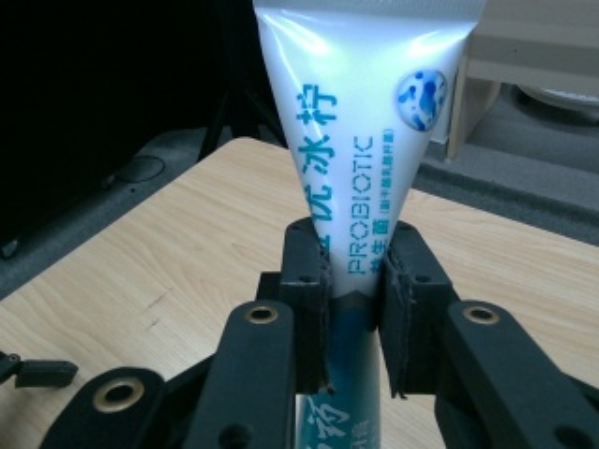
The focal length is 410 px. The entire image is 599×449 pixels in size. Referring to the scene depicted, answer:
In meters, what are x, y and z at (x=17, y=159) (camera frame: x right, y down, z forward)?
(-0.785, -0.180, 1.155)

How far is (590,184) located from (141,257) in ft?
4.577

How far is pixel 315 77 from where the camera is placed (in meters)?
0.074

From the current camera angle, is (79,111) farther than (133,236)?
Yes

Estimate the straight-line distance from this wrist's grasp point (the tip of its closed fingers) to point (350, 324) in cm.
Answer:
2.6

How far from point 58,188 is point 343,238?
4.675 ft

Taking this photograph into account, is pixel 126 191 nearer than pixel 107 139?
No

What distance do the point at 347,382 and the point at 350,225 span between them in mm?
38

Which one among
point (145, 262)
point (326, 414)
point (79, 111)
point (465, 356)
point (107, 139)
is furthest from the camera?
point (107, 139)

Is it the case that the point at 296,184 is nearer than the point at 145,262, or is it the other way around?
the point at 145,262

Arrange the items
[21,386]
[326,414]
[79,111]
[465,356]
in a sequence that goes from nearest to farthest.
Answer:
[465,356] < [326,414] < [21,386] < [79,111]

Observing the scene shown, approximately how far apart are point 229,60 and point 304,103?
143.6cm

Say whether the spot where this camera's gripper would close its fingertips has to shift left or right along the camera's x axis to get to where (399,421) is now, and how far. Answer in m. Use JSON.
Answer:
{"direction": "right", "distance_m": 0.061}

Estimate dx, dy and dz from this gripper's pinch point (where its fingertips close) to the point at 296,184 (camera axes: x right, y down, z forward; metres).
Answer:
(-0.016, -0.057, 0.405)

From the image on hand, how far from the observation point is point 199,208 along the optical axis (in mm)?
505

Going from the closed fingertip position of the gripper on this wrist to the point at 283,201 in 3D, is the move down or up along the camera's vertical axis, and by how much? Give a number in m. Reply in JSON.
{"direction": "up", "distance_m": 0.035}

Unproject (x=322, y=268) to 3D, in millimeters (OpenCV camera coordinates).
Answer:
(5, 9, 83)

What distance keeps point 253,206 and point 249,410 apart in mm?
450

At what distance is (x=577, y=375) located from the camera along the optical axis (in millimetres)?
300

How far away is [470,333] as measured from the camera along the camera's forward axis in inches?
2.54

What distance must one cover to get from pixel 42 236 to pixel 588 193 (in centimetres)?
181.7

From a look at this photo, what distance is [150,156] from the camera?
172.4 centimetres

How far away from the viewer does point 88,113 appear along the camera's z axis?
1.265 m

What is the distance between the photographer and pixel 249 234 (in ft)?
1.507

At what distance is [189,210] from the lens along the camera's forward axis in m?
0.505

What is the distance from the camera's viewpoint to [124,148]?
1.416 metres

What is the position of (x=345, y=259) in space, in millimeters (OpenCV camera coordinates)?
(10, 7, 88)
